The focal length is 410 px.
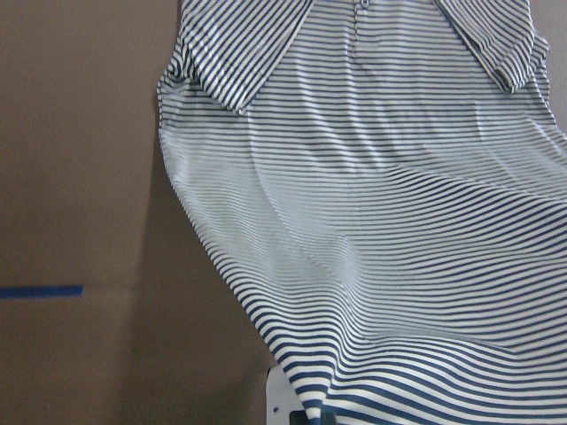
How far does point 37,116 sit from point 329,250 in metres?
0.29

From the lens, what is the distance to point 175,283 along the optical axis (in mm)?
402

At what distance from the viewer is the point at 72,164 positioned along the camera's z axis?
382mm

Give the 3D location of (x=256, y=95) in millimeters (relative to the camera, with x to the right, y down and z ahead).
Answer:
(-28, -123, 421)

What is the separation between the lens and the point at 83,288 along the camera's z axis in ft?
1.25

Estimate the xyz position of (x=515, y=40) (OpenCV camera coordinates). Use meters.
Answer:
(0.281, -0.212, 0.498)

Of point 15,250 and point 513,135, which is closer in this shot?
point 15,250

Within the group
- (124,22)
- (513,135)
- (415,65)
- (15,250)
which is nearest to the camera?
(15,250)

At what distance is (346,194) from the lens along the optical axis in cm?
44.0

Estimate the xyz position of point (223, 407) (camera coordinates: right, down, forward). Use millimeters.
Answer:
(-60, 192, 409)

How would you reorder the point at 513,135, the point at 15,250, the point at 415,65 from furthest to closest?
the point at 513,135
the point at 415,65
the point at 15,250

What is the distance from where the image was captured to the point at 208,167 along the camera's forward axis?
0.41m

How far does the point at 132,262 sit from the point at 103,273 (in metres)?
0.03

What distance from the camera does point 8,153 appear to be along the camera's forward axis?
36.8 cm

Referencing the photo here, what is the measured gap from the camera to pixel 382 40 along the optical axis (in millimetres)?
454

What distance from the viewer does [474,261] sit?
1.297ft

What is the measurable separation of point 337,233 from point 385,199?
7.4 cm

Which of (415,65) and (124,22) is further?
(415,65)

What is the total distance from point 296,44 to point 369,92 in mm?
94

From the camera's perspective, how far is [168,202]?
40.2 centimetres

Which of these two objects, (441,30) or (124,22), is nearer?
(124,22)

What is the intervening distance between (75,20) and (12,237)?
20.8 centimetres

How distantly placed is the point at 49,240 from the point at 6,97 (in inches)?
5.25
